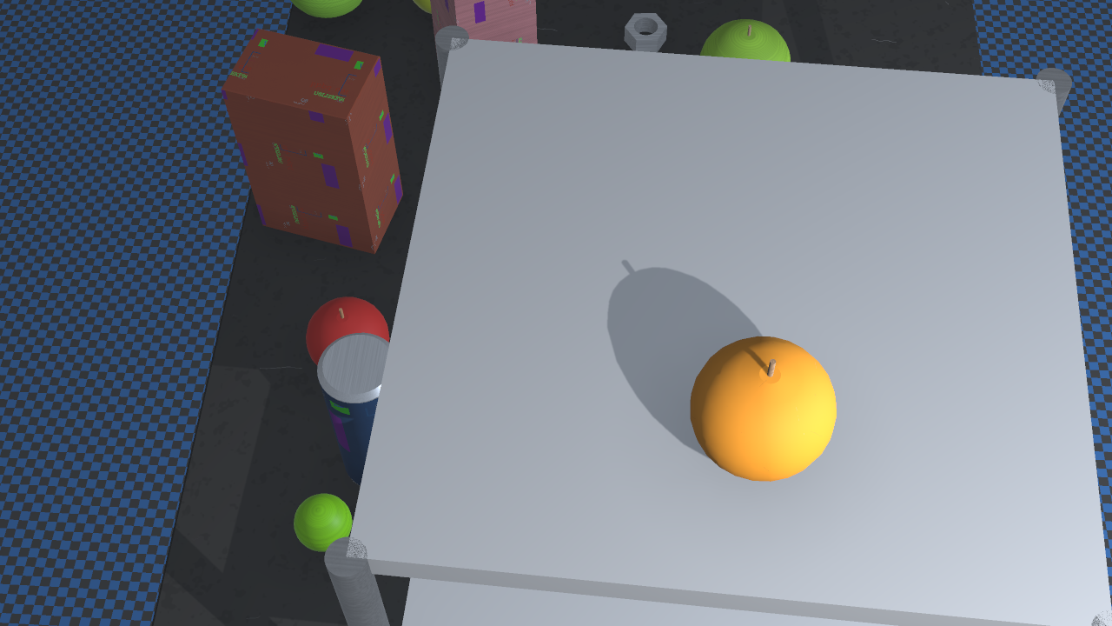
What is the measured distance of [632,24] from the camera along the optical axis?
1242 millimetres

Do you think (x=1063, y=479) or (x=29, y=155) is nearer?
(x=1063, y=479)

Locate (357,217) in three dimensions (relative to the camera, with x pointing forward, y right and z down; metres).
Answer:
(1.096, -0.153, -0.073)

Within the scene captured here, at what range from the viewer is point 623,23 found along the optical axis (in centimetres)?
126.7

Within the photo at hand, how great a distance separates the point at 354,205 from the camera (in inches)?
42.64

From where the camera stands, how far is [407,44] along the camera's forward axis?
125.6 centimetres

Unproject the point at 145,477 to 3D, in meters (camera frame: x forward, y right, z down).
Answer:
(1.742, -0.502, 0.201)

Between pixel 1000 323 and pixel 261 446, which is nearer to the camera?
pixel 1000 323

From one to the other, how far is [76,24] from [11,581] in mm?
904

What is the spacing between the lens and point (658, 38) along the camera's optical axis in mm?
1233

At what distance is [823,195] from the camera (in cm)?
70.6

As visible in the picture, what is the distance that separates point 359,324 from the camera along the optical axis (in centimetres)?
103.1

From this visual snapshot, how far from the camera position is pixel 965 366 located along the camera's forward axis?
0.651 meters

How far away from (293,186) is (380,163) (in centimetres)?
6.8

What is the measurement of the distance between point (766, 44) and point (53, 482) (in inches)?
41.95

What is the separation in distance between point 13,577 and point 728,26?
107.5 cm

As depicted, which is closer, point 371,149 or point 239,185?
point 371,149
